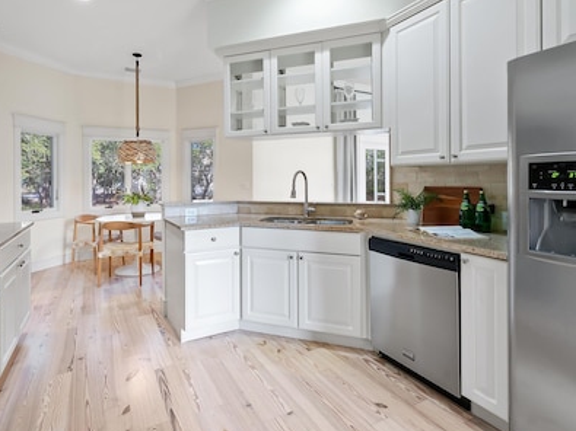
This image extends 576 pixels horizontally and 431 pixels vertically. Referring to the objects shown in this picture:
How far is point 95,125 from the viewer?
15.7 feet

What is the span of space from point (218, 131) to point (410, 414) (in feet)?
14.3

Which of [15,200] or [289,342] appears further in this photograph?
[15,200]

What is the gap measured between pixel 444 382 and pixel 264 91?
7.60 feet

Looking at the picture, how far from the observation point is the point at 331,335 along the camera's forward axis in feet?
8.81

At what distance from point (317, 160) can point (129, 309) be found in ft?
8.81

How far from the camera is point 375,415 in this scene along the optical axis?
1966 millimetres

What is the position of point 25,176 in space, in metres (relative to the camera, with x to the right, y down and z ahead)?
(-3.50, -0.52, 4.16)

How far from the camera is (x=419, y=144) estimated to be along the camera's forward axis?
7.75ft

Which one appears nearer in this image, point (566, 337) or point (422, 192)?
point (566, 337)

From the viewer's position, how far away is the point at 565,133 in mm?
1416

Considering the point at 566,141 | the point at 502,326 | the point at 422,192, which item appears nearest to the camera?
the point at 566,141

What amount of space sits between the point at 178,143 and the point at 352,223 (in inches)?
147

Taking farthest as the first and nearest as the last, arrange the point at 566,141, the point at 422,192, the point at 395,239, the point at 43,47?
the point at 43,47
the point at 422,192
the point at 395,239
the point at 566,141

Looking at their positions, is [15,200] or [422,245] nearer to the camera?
[422,245]

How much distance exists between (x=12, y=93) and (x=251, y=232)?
365cm

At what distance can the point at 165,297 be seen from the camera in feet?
10.2

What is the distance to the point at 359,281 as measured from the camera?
8.37 ft

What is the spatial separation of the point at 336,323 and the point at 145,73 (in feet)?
14.7

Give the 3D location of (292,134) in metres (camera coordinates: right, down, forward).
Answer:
(0.02, -0.69, 2.85)

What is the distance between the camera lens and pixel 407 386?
2246 millimetres

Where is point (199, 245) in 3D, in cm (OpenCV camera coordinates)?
(-68, 21, 254)

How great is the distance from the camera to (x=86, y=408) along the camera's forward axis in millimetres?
1840
